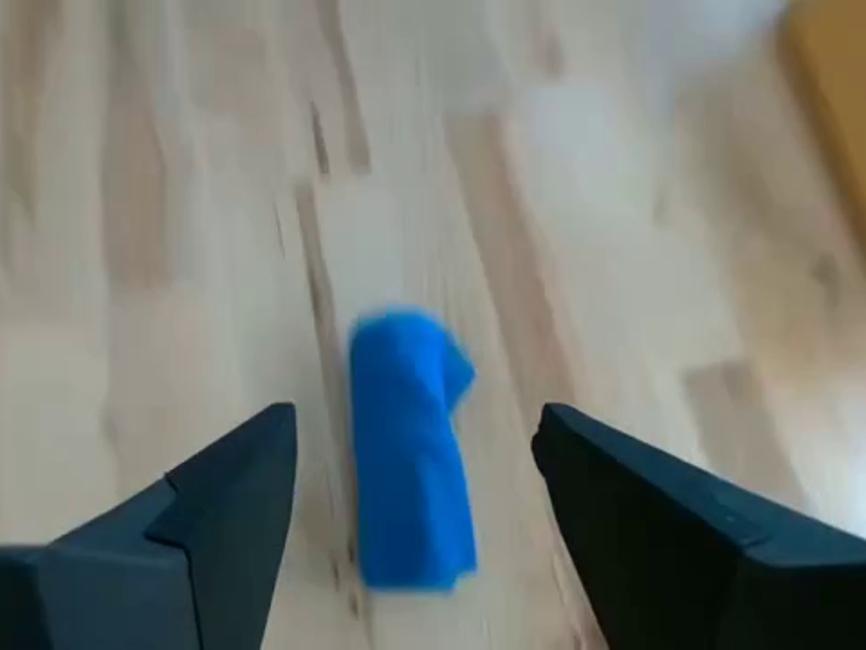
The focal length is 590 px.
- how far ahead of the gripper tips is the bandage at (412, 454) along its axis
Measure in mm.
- 96 millimeters
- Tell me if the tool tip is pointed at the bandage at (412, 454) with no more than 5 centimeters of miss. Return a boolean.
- False
